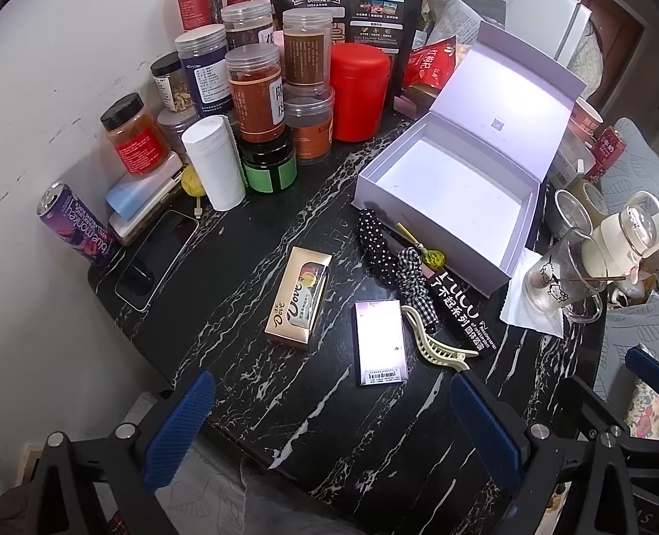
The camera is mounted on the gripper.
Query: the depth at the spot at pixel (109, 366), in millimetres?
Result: 452 millimetres.
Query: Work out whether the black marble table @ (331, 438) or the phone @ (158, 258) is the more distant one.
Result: The phone.
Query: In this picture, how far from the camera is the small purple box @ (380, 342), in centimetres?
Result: 28.8 centimetres.
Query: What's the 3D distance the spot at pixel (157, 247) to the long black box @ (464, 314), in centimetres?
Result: 40.0 centimetres.
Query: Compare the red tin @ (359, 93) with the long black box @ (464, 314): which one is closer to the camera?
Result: The long black box.
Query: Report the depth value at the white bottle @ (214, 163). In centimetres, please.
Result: 29.8 centimetres.
